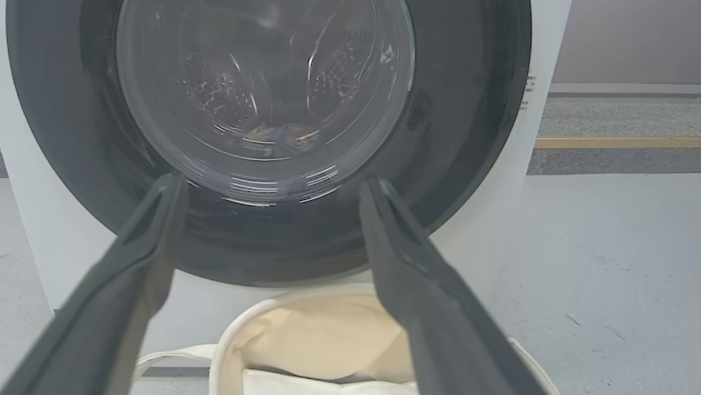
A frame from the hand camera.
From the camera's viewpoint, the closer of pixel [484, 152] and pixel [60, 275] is pixel [484, 152].
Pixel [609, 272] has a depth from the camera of 97.6cm.
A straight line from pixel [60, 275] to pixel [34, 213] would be 10.4cm long.
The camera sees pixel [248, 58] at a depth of 46.1cm.
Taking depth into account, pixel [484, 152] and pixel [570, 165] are 103.1cm apart.
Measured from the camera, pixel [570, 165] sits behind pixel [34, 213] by 87.2cm.
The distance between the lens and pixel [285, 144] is 52.1cm.
